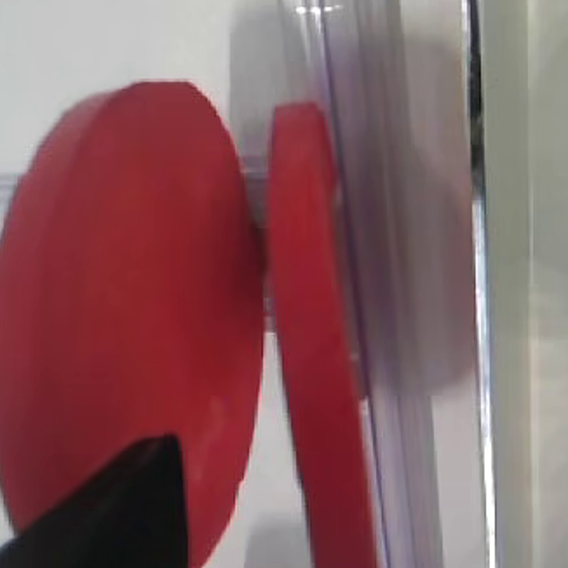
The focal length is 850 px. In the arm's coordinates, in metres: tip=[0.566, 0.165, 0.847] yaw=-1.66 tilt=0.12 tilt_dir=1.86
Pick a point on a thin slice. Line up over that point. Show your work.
Thin slice: at (317, 415)
Going straight down, the gripper lands at: (395, 470)
Offset right in the picture ≈ -0.008 m
Offset up in the picture ≈ 0.016 m
Picture right, in the arm's axes = (cos(yaw), sin(yaw)) = (cos(-1.66), sin(-1.66)) = (-0.089, -0.996)
Picture up, in the arm's axes = (-sin(yaw), cos(yaw)) = (0.996, -0.089)
Move = offset right · picture right + offset up · picture up = -0.008 · (-0.089, -0.996) + 0.016 · (0.996, -0.089) = (0.017, 0.007) m
Target = tip + move = (0.566, 0.165) + (0.017, 0.007) = (0.583, 0.172) m
Length of the move = √(0.017² + 0.007²) = 0.018 m
Lined up to begin with (within 0.02 m)? 0.018 < 0.02, so yes
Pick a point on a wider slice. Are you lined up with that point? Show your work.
Wider slice: at (117, 330)
Going straight down, the gripper lands at: (395, 470)
Offset right in the picture ≈ -0.036 m
Offset up in the picture ≈ 0.023 m
Picture right, in the arm's axes = (cos(yaw), sin(yaw)) = (cos(-1.66), sin(-1.66)) = (-0.089, -0.996)
Picture up, in the arm's axes = (-sin(yaw), cos(yaw)) = (0.996, -0.089)
Move = offset right · picture right + offset up · picture up = -0.036 · (-0.089, -0.996) + 0.023 · (0.996, -0.089) = (0.026, 0.034) m
Target = tip + move = (0.566, 0.165) + (0.026, 0.034) = (0.592, 0.199) m
Length of the move = √(0.026² + 0.034²) = 0.043 m
Lined up (within 0.02 m)? 0.043 ≥ 0.02, so no
